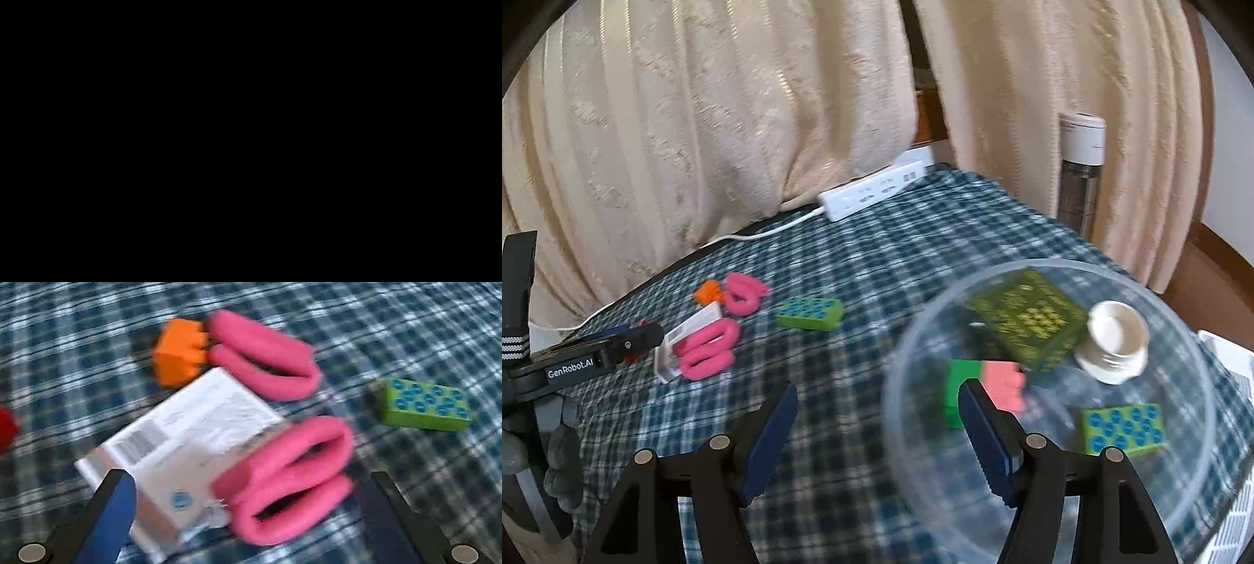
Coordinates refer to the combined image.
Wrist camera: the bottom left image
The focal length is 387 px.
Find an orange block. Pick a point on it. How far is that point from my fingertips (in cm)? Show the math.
Where the fingertips would meet: at (245, 472), depth: about 13.1 cm
Orange block: at (178, 352), depth: about 22.3 cm
Forward = object depth - fingertip depth = 22.3 - 13.1 = 9.2 cm
Right of the fingertips: about -3.9 cm
Down from the fingertips: about -4.6 cm
Distance = sqrt(forward^2 + right^2 + down^2) = sqrt(9.2^2 + (-3.9)^2 + (-4.6)^2) = 11.0 cm
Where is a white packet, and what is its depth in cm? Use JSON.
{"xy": [181, 449], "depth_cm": 19.1}
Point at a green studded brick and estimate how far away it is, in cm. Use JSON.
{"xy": [423, 403], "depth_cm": 22.8}
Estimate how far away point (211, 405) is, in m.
0.211
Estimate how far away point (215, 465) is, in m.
0.186
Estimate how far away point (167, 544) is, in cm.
15.9
